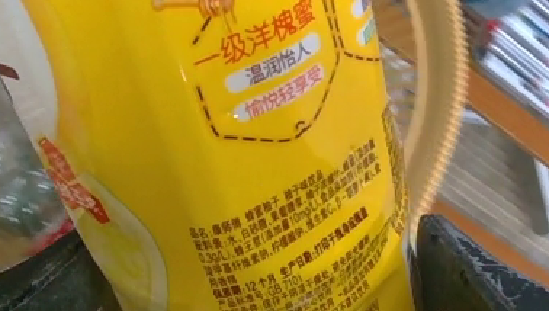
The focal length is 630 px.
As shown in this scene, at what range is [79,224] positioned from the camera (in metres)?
0.103

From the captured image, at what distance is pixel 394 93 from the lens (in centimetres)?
24.2

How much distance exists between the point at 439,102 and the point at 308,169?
14.4 centimetres

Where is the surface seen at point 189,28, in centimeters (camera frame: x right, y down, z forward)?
(-1.1, -1.6, 7.8)

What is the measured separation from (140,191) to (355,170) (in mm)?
34

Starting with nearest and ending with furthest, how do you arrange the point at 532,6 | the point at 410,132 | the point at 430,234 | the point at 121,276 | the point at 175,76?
the point at 175,76
the point at 121,276
the point at 430,234
the point at 410,132
the point at 532,6

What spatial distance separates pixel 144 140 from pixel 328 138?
0.027 m

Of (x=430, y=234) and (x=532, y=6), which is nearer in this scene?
(x=430, y=234)

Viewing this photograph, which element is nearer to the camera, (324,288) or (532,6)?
(324,288)

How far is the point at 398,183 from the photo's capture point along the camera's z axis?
0.372 ft

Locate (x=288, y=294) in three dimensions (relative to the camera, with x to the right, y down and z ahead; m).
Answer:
(0.002, 0.022, 0.103)

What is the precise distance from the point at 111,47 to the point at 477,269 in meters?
0.067

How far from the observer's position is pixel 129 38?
3.06 inches

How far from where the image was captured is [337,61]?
0.091m

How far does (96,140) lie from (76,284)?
0.110 ft

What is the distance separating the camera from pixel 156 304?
104 millimetres

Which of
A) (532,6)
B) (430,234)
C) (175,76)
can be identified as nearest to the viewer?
(175,76)

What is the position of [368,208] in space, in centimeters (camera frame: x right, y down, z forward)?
(1.6, 0.9, 10.5)

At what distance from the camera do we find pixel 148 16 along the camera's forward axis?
76 mm

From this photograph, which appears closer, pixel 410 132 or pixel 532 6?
pixel 410 132

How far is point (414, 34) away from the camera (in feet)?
0.778

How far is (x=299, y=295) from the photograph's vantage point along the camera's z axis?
10.4 centimetres

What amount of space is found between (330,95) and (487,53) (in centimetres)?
33.2
